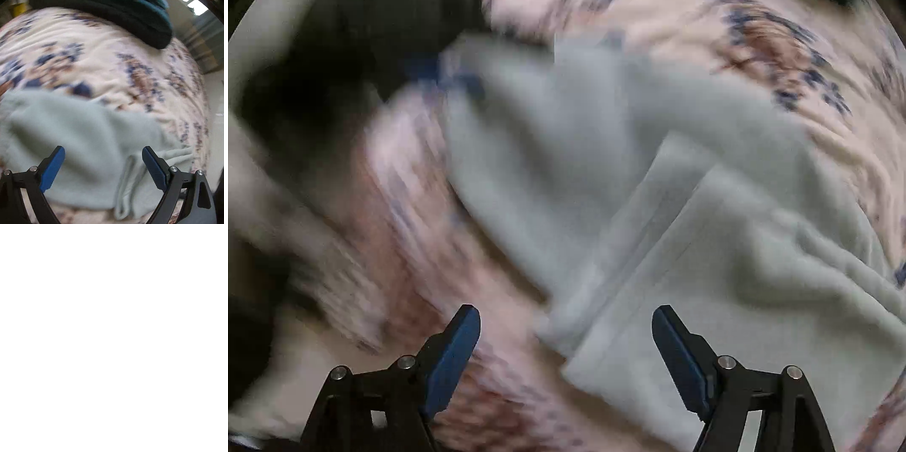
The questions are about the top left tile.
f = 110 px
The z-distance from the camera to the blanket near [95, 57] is 10.7 inches.
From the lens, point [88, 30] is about 11.3 inches away.
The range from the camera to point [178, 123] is 15.6 inches.
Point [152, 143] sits 10.4 inches from the camera.
